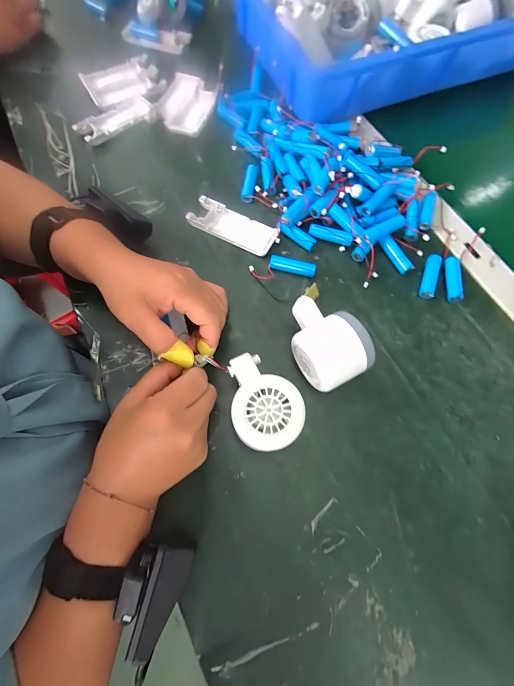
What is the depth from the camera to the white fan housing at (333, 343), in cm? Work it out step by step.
Edges: (313, 300), (313, 388)
Real span parallel to the image plane ≈ 8.2 cm
Apparent span = 388 - 300 = 88 px
Focal length ≈ 300 px
Depth = focal length * real span / apparent span = 300 * 8.2 / 88 = 28.0 cm
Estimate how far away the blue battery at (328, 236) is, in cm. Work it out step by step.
Edges: (308, 229), (352, 240)
Real span parallel to the image plane ≈ 5.3 cm
Apparent span = sqrt((352 - 308)^2 + (240 - 229)^2) = 45 px
Depth = focal length * real span / apparent span = 300 * 5.3 / 45 = 35.3 cm
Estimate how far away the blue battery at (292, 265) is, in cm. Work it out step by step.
Edges: (269, 261), (316, 271)
Real span parallel to the image plane ≈ 5.3 cm
Apparent span = sqrt((316 - 269)^2 + (271 - 261)^2) = 48 px
Depth = focal length * real span / apparent span = 300 * 5.3 / 48 = 33.1 cm
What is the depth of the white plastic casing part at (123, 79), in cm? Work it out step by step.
Edges: (87, 92), (158, 70)
Real span parallel to the image plane ≈ 11.0 cm
Apparent span = sqrt((158 - 87)^2 + (92 - 70)^2) = 74 px
Depth = focal length * real span / apparent span = 300 * 11.0 / 74 = 44.6 cm
